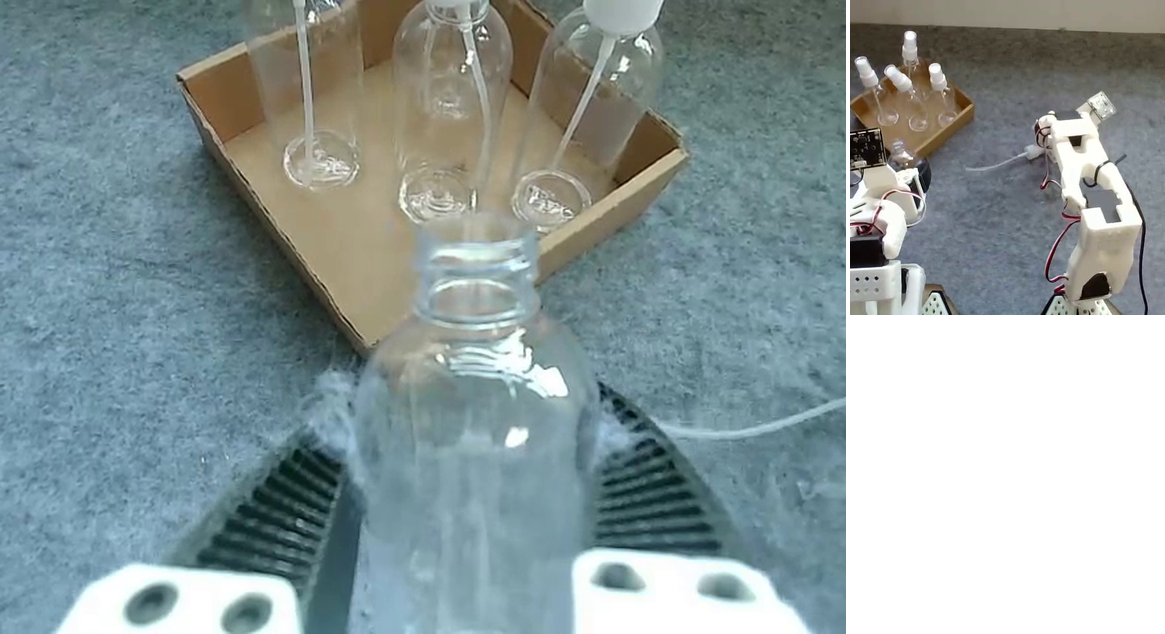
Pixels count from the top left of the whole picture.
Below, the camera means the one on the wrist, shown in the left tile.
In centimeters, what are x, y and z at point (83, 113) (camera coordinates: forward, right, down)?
(29.3, -16.6, -9.9)

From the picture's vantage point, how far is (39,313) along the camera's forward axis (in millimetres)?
245

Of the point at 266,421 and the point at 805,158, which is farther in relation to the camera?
the point at 805,158

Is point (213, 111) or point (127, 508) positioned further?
point (213, 111)

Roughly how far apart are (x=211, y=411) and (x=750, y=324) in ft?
0.739

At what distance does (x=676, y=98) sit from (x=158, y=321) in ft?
0.907

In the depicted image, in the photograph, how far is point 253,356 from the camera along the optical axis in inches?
9.47

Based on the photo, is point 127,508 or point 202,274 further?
point 202,274

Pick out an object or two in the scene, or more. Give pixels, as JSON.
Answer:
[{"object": "cardboard box", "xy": [258, 185]}, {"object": "uncapped bottle", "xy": [469, 451]}]

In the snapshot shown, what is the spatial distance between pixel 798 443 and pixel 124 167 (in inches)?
12.32

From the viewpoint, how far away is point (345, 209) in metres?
0.273

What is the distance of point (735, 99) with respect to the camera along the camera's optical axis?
0.314 m

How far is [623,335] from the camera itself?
0.252m

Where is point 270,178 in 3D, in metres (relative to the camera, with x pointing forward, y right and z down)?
(0.278, -0.071, -0.063)

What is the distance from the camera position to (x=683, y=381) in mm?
244

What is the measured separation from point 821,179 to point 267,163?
26.8 cm

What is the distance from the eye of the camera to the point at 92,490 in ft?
0.706

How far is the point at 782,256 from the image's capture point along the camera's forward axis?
27.2 cm
